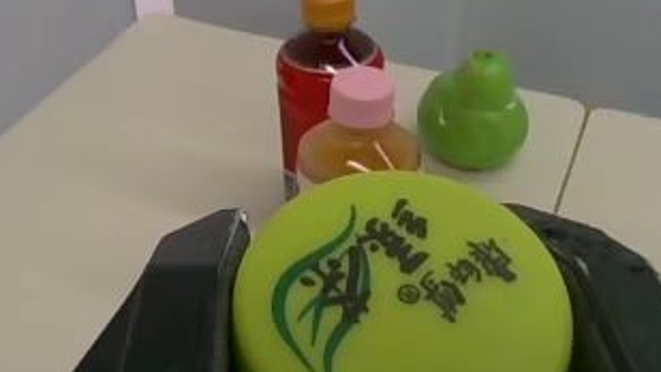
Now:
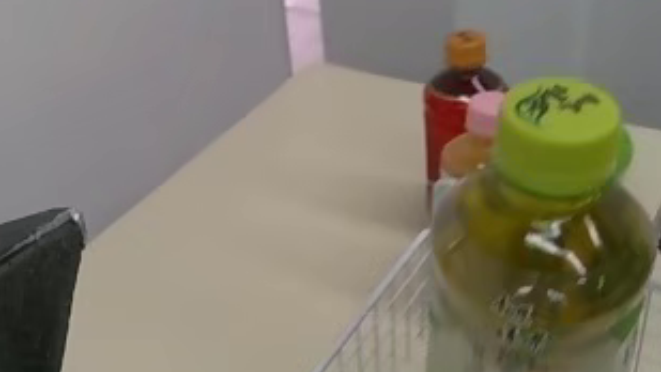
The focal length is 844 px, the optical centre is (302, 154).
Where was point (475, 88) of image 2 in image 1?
[342, 57]
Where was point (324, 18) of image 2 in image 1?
out of view
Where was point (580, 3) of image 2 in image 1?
out of view
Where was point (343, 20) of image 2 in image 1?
out of view
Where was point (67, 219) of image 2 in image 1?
on the gripper
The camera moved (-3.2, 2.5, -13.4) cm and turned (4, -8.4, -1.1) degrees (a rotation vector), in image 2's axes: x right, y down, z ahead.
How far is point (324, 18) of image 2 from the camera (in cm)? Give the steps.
Match in image 1: out of view, so can't triangulate
Depth by eye ≈ 100.6 cm
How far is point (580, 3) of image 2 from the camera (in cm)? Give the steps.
Match in image 1: out of view, so can't triangulate
Depth by eye ≈ 90.7 cm
